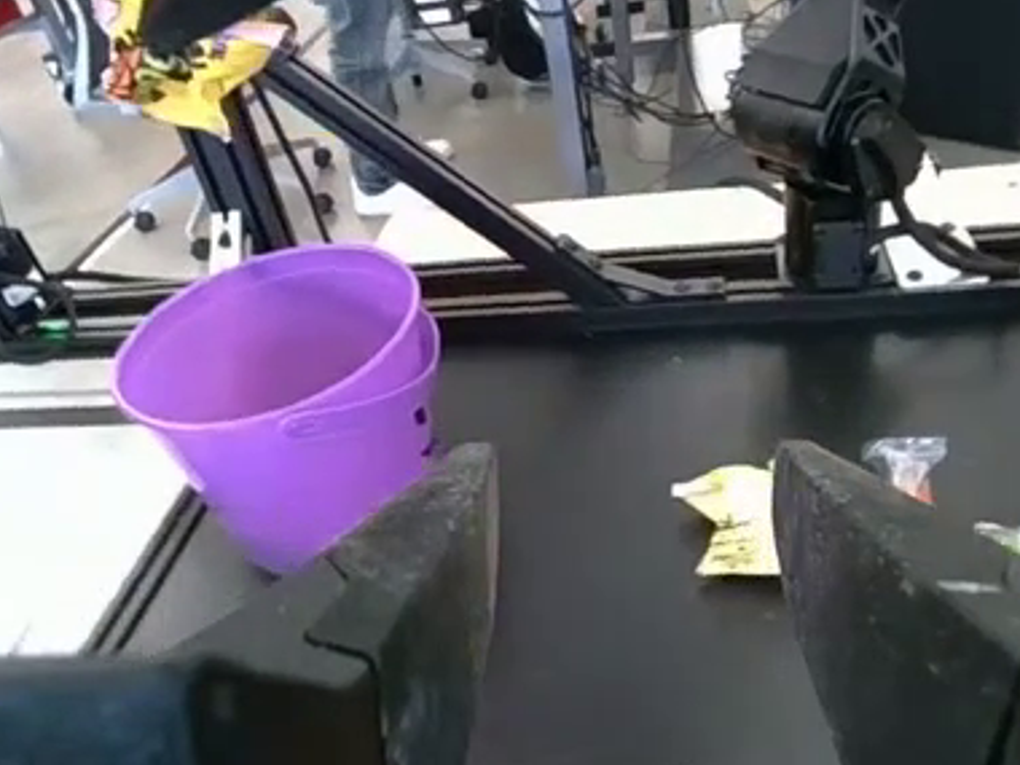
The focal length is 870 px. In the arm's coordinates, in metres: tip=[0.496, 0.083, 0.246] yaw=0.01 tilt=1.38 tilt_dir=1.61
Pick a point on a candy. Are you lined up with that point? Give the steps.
Candy: at (245, 63)
Where the gripper would land if lowered straight down: below the picture
Error right in the picture: about -0.098 m
Error up in the picture: about 0.185 m
Picture right, in the arm's axes = (cos(yaw), sin(yaw)) = (cos(0.01), sin(0.01)) = (1.000, 0.010)
Picture up, in the arm's axes = (-sin(yaw), cos(yaw)) = (-0.010, 1.000)
Move = error right * picture right + error up * picture up = -0.098 * (1.000, 0.010) + 0.185 * (-0.010, 1.000) = (-0.100, 0.184) m
Target = tip + move = (0.496, 0.083) + (-0.100, 0.184) = (0.396, 0.267) m
Distance to move = sqrt((-0.100)^2 + 0.184^2) = 0.209 m
Lined up (within 0.02 m)? 0.209 >= 0.02, so no
